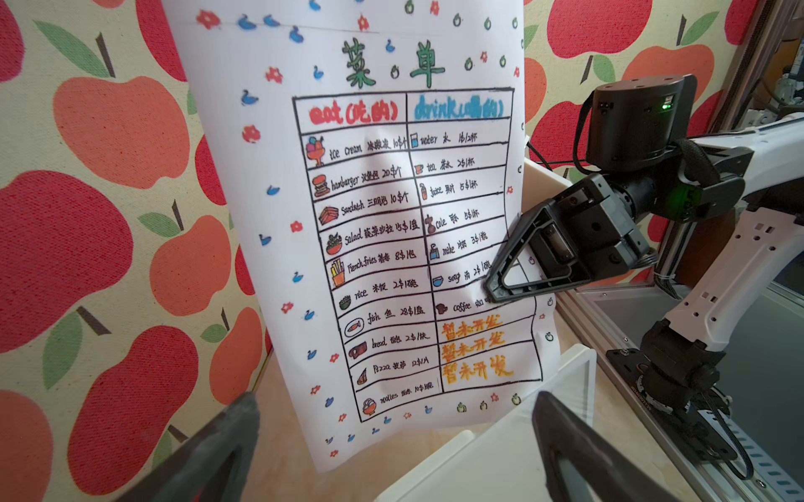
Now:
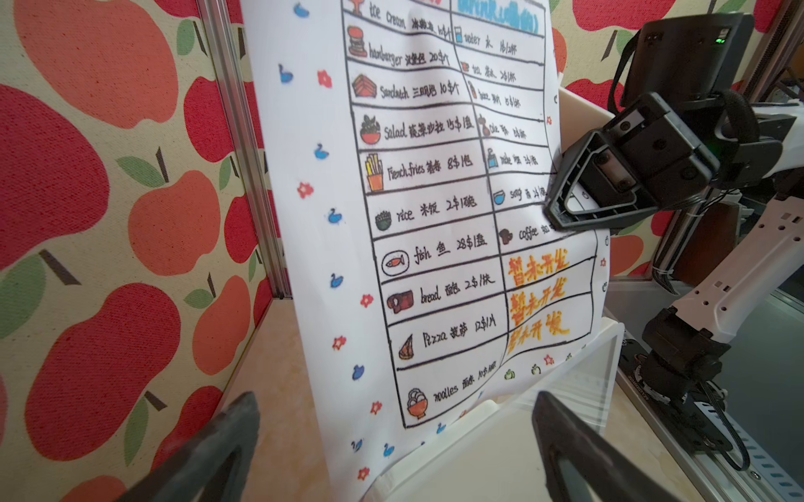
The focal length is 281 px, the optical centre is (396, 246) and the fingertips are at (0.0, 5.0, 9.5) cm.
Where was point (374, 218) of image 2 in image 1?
[338, 303]
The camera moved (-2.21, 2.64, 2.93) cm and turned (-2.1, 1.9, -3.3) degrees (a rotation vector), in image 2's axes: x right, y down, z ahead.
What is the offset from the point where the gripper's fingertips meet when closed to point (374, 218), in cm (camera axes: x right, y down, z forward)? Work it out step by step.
Same point in image 1: (338, 303)
Lens distortion: small, but non-square pixels can throw off triangulation
Estimated depth: about 12.9 cm
Right of the camera = (x - centre x) * depth / focal length = (374 - 396) * 12.9 / 281 = -1.0 cm
Down from the camera = (y - centre y) * depth / focal length = (218 - 246) * 12.9 / 281 = -1.3 cm
Offset = (right, down, depth) - fingertips = (-1.0, -1.3, 12.9) - (0.0, 5.0, 9.5) = (-1.0, -6.3, 3.4) cm
Would the fingertips close on that exact spot? no
